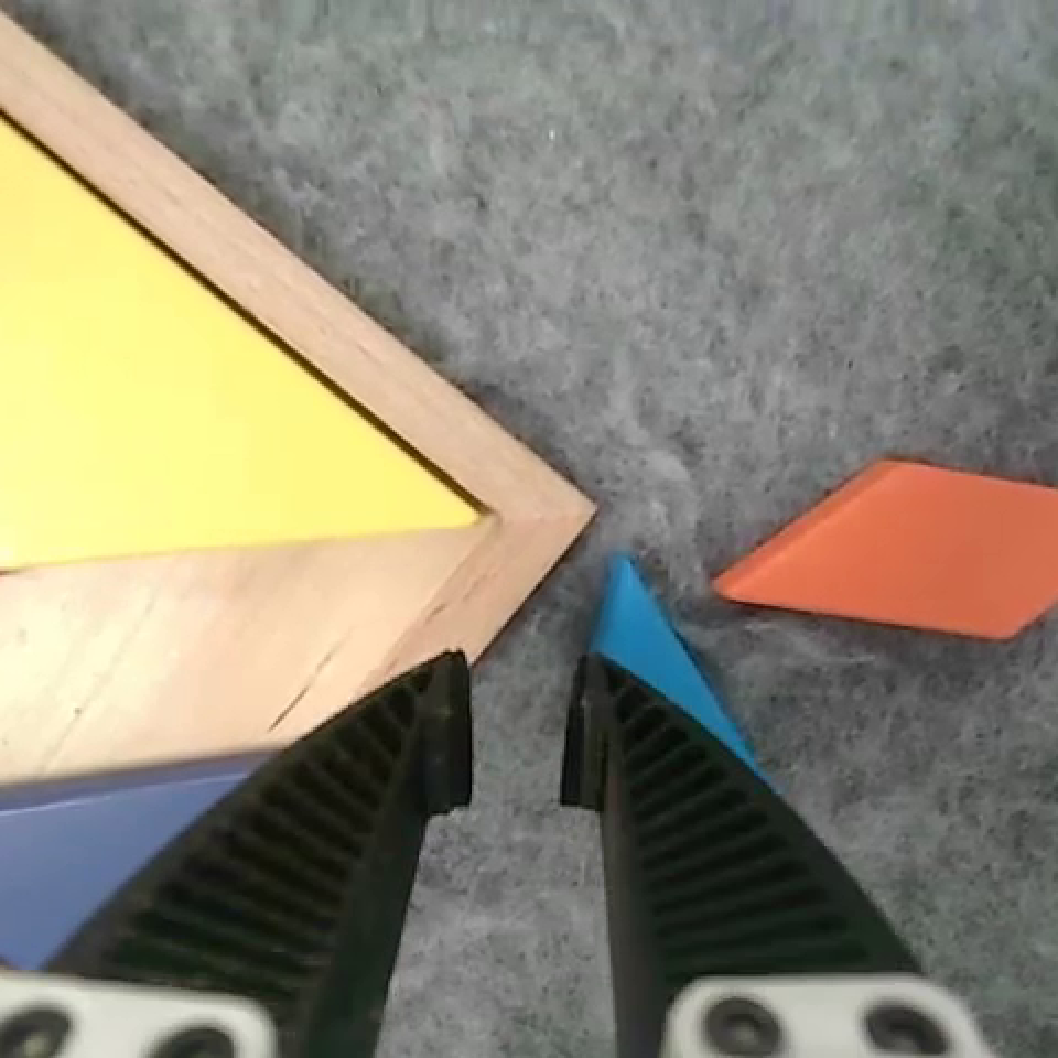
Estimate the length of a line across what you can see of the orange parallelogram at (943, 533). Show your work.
Real span ~ 2.5 cm
Edge pixels: (929, 632), (953, 470)
Span in pixels = sqrt((953 - 929)**2 + (632 - 470)**2) = 164 px
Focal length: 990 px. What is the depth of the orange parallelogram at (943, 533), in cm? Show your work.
Depth = focal length * real span / span in pixels = 990 * 2.5 / 164 = 15.1 cm
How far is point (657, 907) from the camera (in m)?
0.090
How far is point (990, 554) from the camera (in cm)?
15.6
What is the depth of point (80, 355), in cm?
13.6
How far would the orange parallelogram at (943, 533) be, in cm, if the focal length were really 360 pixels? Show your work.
Depth = focal length * real span / span in pixels = 360 * 2.5 / 164 = 5.5 cm
